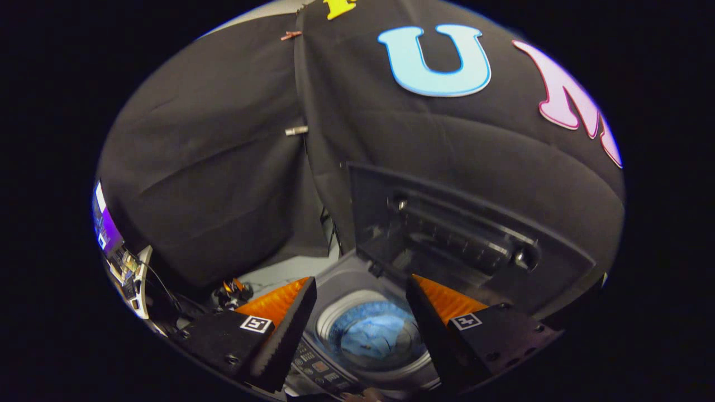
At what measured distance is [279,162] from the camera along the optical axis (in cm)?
78.1

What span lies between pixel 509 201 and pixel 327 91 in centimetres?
79.6

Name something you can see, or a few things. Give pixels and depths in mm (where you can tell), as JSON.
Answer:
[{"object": "top-loading washing machine", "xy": [341, 282], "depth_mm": 338}, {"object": "dark see-through lid", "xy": [463, 234]}, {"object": "light blue garment", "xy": [373, 338]}, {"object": "lit screen", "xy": [106, 231]}]

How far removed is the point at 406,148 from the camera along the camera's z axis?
532 millimetres

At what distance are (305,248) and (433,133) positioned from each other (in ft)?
3.581

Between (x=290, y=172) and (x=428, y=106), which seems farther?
(x=290, y=172)

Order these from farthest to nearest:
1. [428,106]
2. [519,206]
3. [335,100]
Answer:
[335,100] → [428,106] → [519,206]

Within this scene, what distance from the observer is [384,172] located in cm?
21.9

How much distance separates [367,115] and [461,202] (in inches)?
21.19

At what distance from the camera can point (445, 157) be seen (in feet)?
1.490

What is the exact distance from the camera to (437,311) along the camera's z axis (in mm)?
86

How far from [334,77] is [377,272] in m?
0.769

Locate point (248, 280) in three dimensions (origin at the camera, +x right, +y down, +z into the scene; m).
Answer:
(-0.876, 0.628, 1.107)

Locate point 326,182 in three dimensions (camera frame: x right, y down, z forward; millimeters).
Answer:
(-178, -151, 890)

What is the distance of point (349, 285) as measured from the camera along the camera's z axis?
0.336 meters

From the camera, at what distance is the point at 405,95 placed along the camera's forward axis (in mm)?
417

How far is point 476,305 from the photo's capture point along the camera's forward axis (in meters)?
0.083

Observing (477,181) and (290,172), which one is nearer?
(477,181)
